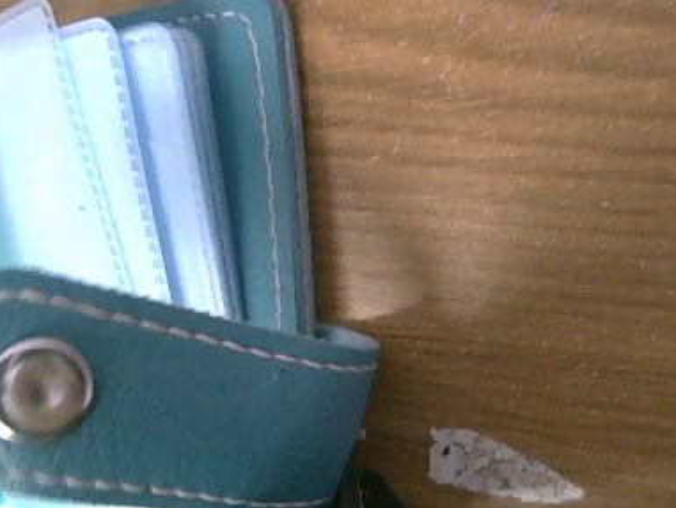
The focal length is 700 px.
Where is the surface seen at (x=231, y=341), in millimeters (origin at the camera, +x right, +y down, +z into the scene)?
(-11, 9, 69)

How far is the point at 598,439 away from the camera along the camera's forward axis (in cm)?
7.6

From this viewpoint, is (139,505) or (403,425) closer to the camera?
(139,505)

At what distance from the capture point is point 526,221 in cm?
7.4

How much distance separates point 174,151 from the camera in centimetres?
8.3

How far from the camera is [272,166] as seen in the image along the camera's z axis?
83 millimetres

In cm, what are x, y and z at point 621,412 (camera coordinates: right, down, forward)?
(3.0, 1.7, 7.4)

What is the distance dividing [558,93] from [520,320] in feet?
0.081

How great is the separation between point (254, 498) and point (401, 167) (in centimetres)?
4.0

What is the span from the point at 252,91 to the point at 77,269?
0.034 m

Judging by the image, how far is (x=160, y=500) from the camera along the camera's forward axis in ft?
0.226

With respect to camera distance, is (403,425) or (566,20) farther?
(403,425)

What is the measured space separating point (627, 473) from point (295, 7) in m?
0.064

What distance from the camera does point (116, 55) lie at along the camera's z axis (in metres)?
0.082

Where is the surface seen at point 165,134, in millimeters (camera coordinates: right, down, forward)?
(-21, -14, 83)

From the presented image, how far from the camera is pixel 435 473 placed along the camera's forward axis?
0.088 meters

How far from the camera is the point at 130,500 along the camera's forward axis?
67 mm

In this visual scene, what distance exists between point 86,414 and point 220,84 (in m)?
0.042

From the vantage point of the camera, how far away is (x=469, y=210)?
0.077m
